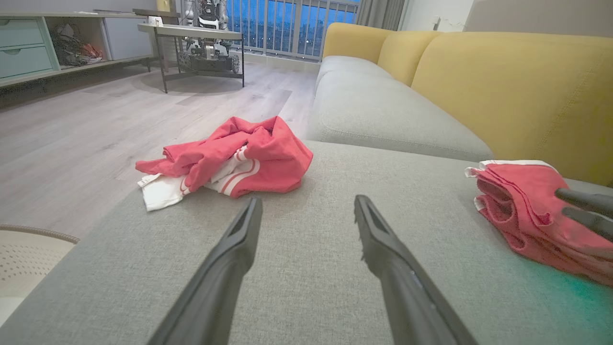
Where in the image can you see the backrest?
[516, 96]

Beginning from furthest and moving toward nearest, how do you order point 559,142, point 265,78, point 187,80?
1. point 265,78
2. point 187,80
3. point 559,142

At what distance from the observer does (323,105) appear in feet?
2.748

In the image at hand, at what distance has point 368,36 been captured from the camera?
2230mm

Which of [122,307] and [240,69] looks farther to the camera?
[240,69]

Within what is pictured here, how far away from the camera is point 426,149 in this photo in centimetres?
67.8

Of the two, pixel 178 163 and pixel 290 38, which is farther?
pixel 290 38

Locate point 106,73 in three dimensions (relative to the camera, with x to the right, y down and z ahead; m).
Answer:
(-1.834, -0.855, 2.097)

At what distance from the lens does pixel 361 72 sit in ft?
4.872

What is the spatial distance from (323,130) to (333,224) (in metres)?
0.457

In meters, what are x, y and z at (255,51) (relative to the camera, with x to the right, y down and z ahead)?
(-0.693, -1.617, 3.294)

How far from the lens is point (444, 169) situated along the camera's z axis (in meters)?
0.425

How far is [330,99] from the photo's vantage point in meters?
0.867

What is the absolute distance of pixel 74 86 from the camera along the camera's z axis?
170.7 centimetres

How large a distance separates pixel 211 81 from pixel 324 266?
90.80 inches

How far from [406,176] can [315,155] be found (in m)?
0.156

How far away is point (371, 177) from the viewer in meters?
0.370

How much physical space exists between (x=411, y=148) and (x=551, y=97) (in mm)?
349
